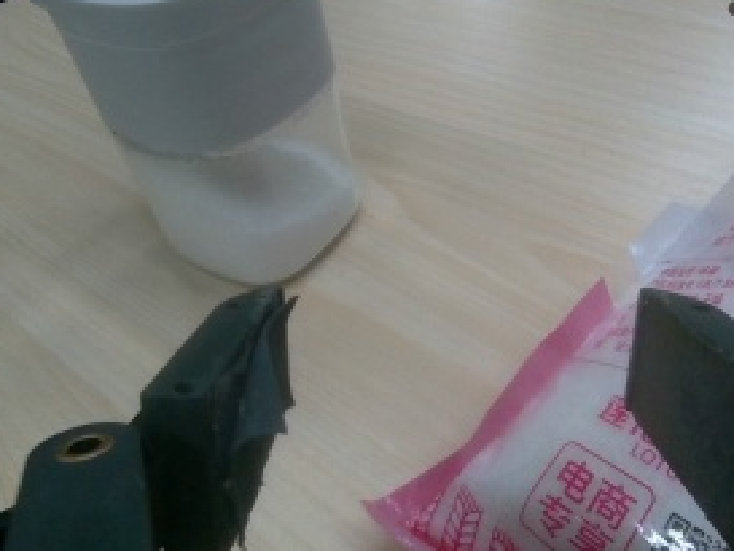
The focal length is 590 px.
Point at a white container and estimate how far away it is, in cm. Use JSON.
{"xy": [197, 44], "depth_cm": 16.2}
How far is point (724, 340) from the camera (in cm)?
7.8
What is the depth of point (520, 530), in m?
0.137
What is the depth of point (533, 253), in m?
0.235
